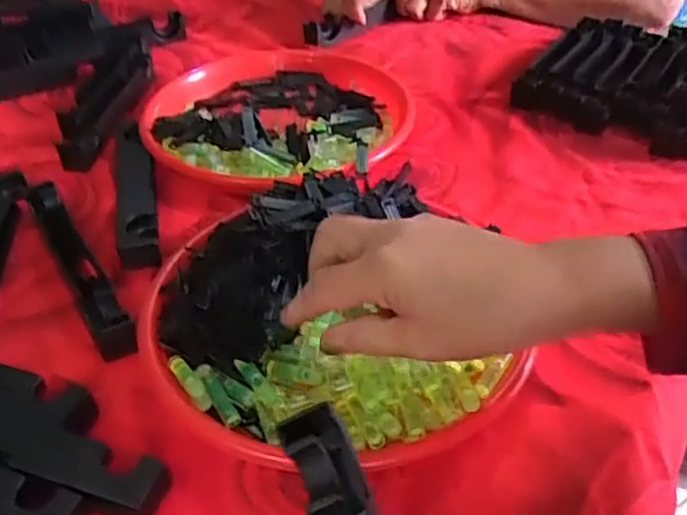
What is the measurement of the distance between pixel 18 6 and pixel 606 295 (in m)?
0.912

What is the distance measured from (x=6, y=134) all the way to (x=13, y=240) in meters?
0.189

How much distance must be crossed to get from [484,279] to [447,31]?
61.9 centimetres

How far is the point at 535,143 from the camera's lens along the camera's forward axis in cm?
66.2

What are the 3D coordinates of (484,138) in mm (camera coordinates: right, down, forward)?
(134, -112, 669)

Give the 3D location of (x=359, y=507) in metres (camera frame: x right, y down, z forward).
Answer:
(0.006, 0.103, 0.289)

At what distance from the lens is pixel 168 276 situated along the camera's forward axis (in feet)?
1.560

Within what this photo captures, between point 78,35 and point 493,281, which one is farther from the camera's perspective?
point 78,35

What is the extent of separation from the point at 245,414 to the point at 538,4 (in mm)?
708

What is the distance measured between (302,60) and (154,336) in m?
0.409

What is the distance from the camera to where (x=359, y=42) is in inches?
32.62

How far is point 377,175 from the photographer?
0.641 meters

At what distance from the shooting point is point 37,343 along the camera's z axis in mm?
483

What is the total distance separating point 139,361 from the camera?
0.455 m

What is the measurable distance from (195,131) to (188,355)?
0.852 ft

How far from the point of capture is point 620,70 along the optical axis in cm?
78.3

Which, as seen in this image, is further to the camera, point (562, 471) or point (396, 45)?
point (396, 45)

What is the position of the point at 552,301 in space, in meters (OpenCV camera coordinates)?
(0.100, 0.021, 0.337)

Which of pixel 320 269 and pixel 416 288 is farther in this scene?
pixel 320 269

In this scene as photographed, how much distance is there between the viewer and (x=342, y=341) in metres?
0.377

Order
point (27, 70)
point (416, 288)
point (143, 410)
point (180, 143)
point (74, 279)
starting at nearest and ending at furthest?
point (416, 288)
point (143, 410)
point (74, 279)
point (180, 143)
point (27, 70)

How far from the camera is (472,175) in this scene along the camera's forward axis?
2.042 ft

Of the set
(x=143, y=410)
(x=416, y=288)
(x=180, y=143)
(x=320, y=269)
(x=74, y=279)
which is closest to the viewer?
(x=416, y=288)
